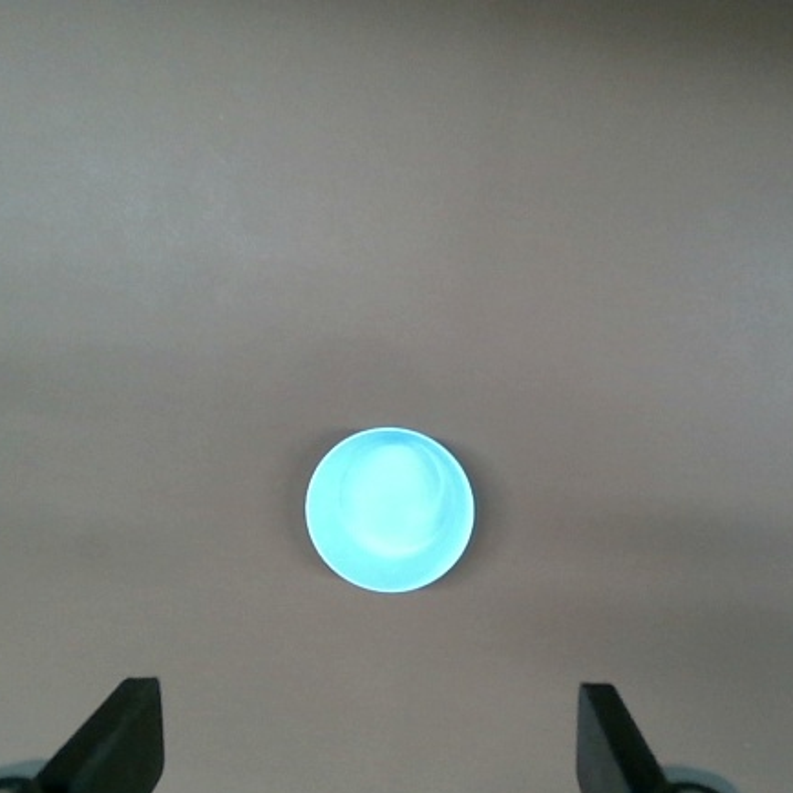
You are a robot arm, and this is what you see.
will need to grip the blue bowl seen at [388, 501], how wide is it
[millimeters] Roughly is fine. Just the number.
123
